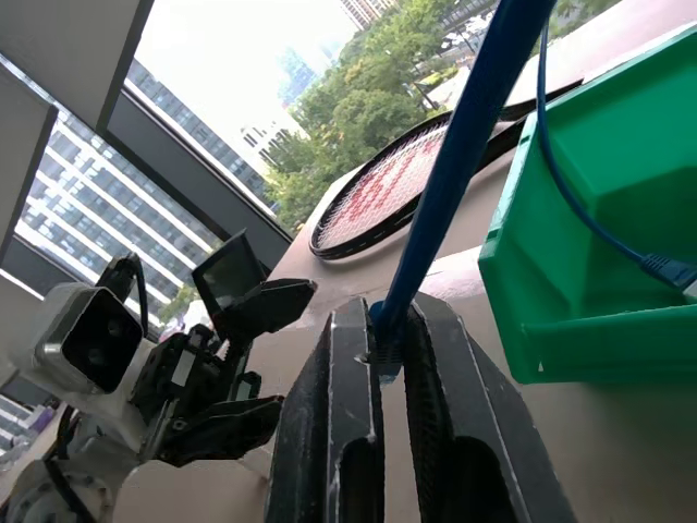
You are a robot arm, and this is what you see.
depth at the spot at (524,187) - 22.3 cm
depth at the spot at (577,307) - 23.0 cm
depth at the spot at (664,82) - 23.8 cm
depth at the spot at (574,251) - 24.4 cm
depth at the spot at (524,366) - 19.1 cm
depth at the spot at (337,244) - 61.8 cm
